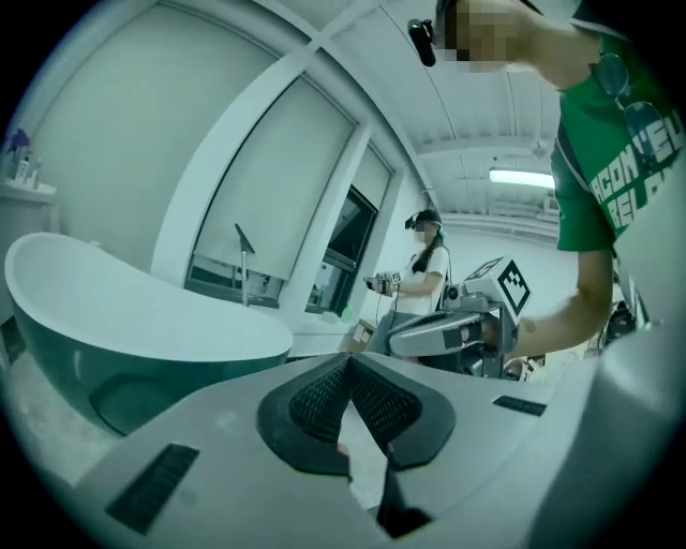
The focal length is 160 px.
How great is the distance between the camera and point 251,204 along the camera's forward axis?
103.0 cm

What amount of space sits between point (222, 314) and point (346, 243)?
57.12 inches

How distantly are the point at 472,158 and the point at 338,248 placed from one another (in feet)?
6.709

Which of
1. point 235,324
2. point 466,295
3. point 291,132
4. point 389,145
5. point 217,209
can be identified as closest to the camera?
point 466,295

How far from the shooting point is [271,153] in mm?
1016

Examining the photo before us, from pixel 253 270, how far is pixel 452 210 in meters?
3.283

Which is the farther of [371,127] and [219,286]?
[371,127]

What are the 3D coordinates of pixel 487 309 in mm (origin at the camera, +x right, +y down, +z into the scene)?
(153, 38, 142)

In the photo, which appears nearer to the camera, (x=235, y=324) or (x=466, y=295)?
(x=466, y=295)

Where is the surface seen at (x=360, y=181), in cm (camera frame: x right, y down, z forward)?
(16.0, -105.6, 169.6)

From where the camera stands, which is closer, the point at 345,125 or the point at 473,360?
the point at 473,360

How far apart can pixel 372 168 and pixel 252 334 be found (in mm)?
2064

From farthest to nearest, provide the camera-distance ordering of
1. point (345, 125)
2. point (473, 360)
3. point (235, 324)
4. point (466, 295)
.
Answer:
point (345, 125)
point (235, 324)
point (466, 295)
point (473, 360)

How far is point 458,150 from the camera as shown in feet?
4.441

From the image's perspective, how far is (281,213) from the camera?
3.955 feet

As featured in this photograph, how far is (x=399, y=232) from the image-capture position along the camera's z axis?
6.777ft

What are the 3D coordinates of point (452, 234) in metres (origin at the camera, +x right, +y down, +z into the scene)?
(1.911, -0.723, 2.577)

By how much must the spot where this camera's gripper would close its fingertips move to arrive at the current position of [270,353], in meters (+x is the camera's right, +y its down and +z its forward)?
(-0.314, 0.266, 0.472)

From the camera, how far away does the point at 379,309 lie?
79.76 inches

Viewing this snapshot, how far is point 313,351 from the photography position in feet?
4.868

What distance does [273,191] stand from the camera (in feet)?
3.664

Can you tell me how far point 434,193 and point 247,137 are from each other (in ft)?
8.513

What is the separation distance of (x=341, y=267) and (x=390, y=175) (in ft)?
4.853

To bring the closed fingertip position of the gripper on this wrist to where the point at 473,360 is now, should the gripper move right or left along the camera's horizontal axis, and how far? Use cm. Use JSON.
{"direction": "right", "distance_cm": 14.5}

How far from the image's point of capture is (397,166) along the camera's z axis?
1.909m

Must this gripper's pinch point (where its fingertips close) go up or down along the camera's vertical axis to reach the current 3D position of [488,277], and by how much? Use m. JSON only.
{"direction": "up", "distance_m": 0.050}

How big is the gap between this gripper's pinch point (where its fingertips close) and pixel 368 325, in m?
1.612
